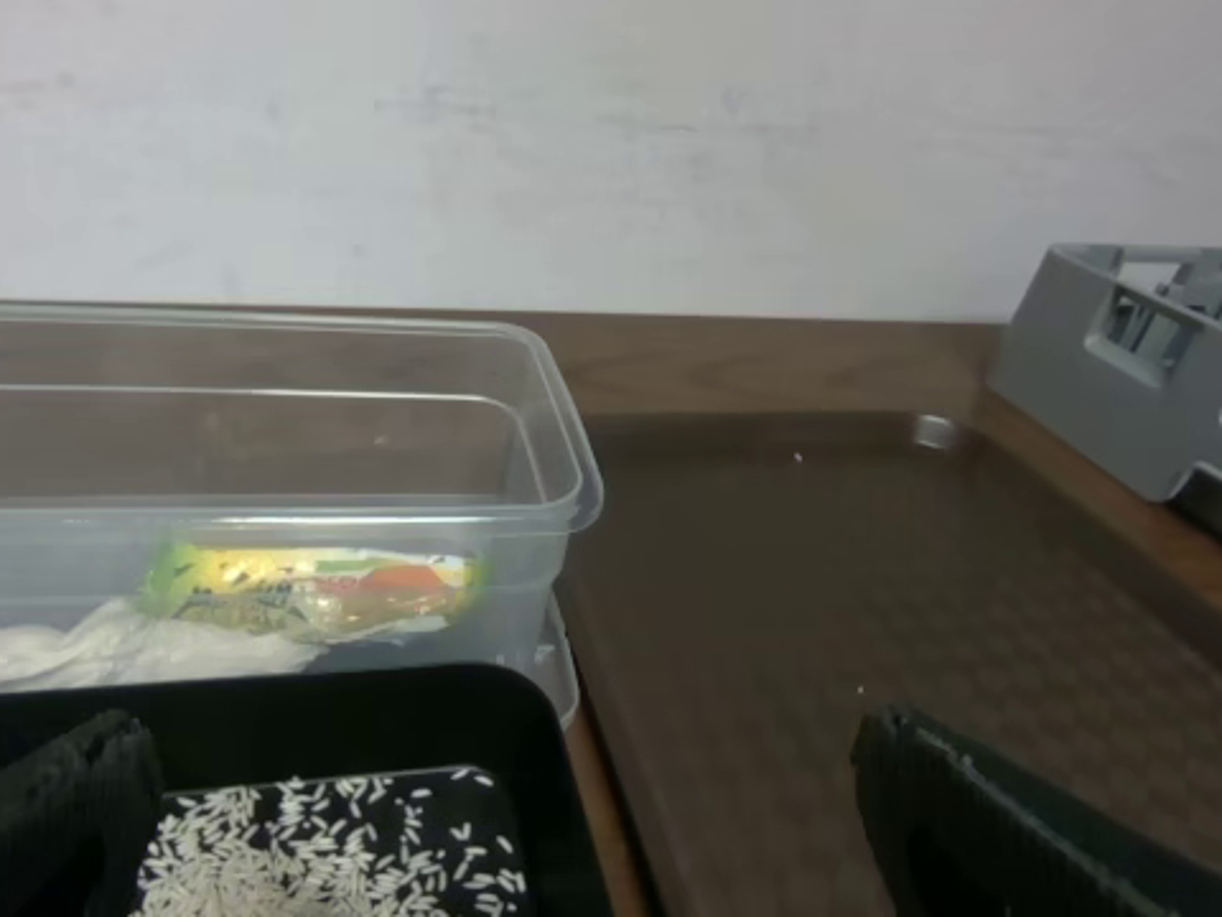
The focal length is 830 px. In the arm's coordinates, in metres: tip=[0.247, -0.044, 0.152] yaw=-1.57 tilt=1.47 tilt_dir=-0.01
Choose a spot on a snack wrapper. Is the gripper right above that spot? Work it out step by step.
Snack wrapper: pixel (322, 584)
Going straight down, the gripper lands: below the picture
Error right in the picture ≈ -0.052 m
Error up in the picture ≈ 0.173 m
Picture right, in the arm's axes = (cos(yaw), sin(yaw)) = (cos(-1.57), sin(-1.57)) = (0.001, -1.000)
Picture up, in the arm's axes = (-sin(yaw), cos(yaw)) = (1.000, 0.001)
Move = error right × picture right + error up × picture up = -0.052 × (0.001, -1.000) + 0.173 × (1.000, 0.001) = (0.173, 0.052) m
Target = tip + move = (0.247, -0.044) + (0.173, 0.052) = (0.420, 0.008) m
Length of the move = √(0.173² + 0.052²) = 0.181 m
Lined up (within 0.02 m)? 0.181 ≥ 0.02, so no
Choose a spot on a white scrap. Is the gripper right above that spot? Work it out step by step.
White scrap: pixel (103, 648)
Going straight down, the gripper lands: below the picture
Error right in the picture ≈ -0.117 m
Error up in the picture ≈ 0.136 m
Picture right, in the arm's axes = (cos(yaw), sin(yaw)) = (cos(-1.57), sin(-1.57)) = (0.001, -1.000)
Picture up, in the arm's axes = (-sin(yaw), cos(yaw)) = (1.000, 0.001)
Move = error right × picture right + error up × picture up = -0.117 × (0.001, -1.000) + 0.136 × (1.000, 0.001) = (0.136, 0.117) m
Target = tip + move = (0.247, -0.044) + (0.136, 0.117) = (0.383, 0.073) m
Length of the move = √(0.136² + 0.117²) = 0.179 m
Lined up (within 0.02 m)? 0.179 ≥ 0.02, so no
